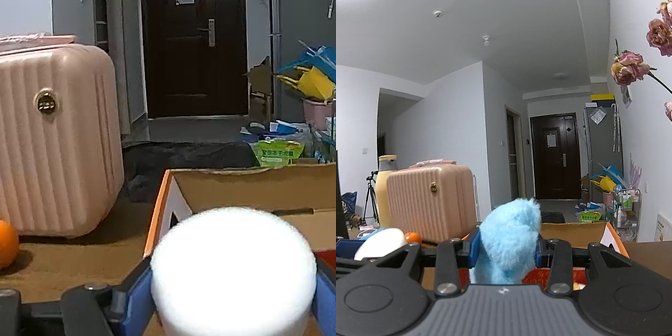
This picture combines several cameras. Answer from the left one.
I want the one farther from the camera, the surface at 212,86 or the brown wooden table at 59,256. surface at 212,86
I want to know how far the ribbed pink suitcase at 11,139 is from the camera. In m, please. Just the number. 0.48
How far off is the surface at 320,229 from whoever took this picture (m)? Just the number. 0.49
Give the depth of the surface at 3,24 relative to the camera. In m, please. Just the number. 2.64
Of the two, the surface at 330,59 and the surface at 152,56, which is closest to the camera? surface at 330,59
